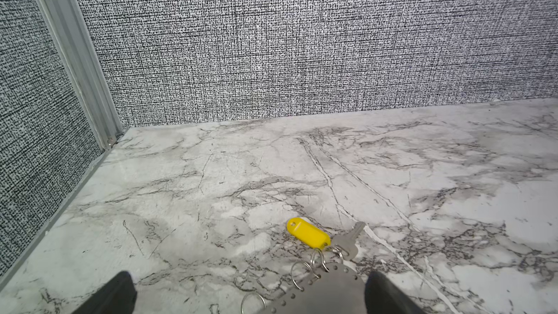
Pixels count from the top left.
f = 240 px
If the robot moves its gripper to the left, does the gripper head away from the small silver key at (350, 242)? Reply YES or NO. YES
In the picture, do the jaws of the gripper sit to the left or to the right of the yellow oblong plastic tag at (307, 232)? left
